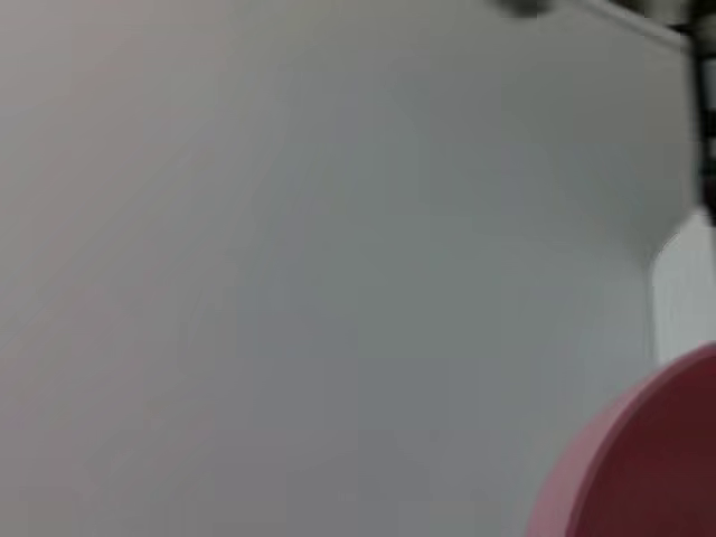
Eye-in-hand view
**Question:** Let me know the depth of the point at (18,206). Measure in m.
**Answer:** ~0.452 meters

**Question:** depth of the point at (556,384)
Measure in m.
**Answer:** ~0.519 meters

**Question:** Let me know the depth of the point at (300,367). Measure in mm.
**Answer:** ~468 millimeters

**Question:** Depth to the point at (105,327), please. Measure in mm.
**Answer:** ~449 millimeters

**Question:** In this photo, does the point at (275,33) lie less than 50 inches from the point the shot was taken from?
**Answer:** yes

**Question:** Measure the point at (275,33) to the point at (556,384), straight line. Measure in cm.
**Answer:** ~35.7 centimeters

